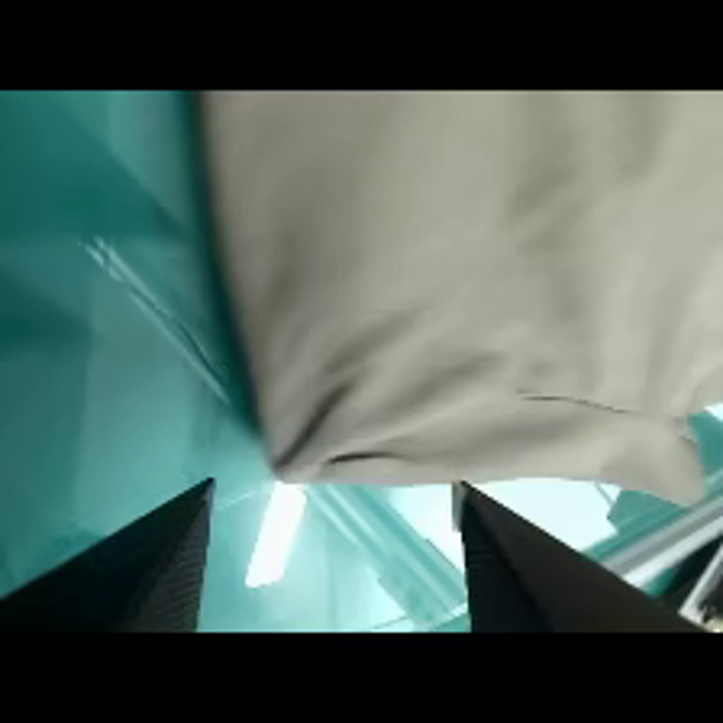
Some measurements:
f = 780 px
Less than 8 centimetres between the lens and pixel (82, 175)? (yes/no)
no
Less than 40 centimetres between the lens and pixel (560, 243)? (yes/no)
yes
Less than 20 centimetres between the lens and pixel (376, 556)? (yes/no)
no
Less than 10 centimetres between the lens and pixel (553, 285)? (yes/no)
no
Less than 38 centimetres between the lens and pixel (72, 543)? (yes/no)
yes
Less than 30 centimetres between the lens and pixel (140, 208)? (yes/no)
yes
